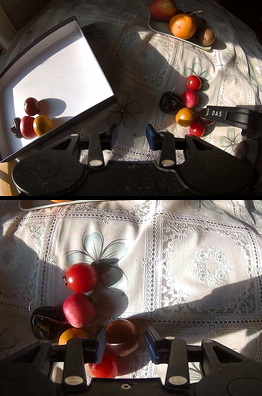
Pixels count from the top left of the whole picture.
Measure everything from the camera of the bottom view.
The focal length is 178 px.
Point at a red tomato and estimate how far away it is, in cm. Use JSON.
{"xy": [81, 277], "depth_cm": 17.3}
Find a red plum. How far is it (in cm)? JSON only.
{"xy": [79, 310], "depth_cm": 16.7}
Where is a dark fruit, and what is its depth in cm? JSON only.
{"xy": [44, 325], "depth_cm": 16.7}
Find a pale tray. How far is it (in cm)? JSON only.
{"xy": [78, 201], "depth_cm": 21.4}
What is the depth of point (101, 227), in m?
0.199
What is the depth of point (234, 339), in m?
0.154
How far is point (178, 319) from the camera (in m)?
0.173
